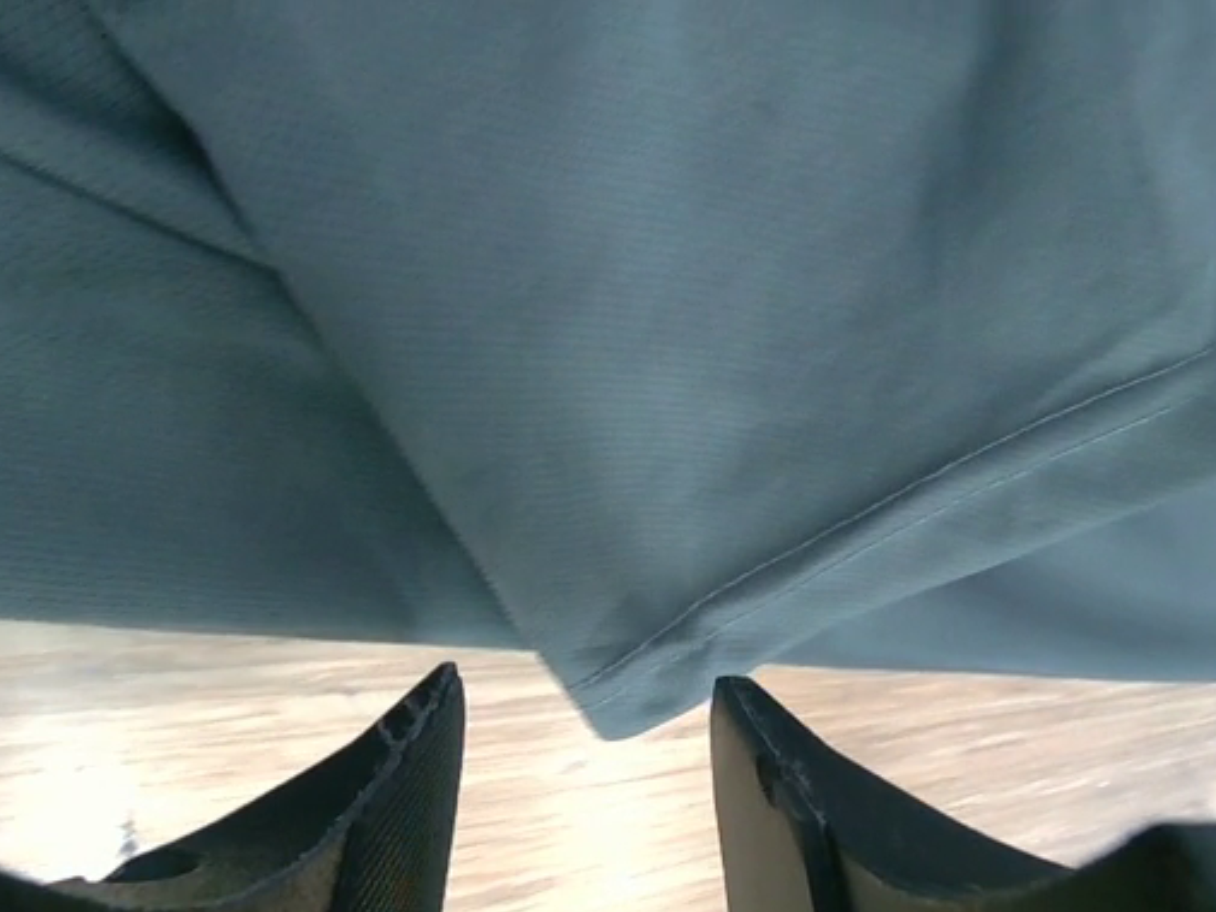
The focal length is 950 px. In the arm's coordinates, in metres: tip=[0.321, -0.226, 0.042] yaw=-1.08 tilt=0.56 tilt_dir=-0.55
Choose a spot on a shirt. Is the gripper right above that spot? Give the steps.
Shirt: pixel (636, 306)
Where the gripper would land: (557, 650)
Error right in the picture ≈ 0.014 m
Error up in the picture ≈ 0.056 m
Picture right, in the arm's axes = (cos(yaw), sin(yaw)) = (cos(-1.08), sin(-1.08)) = (0.471, -0.882)
Picture up, in the arm's axes = (-sin(yaw), cos(yaw)) = (0.882, 0.471)
Move = error right × picture right + error up × picture up = 0.014 × (0.471, -0.882) + 0.056 × (0.882, 0.471) = (0.056, 0.014) m
Goal = tip + move = (0.321, -0.226) + (0.056, 0.014) = (0.377, -0.212) m
Length of the move = √(0.056² + 0.014²) = 0.058 m
Lined up (within 0.02 m)? 0.058 ≥ 0.02, so no
